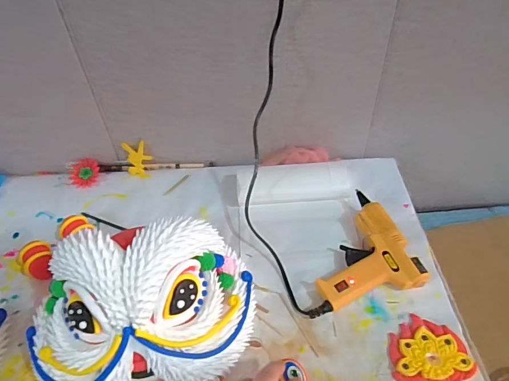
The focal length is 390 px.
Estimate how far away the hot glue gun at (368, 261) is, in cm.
48.8
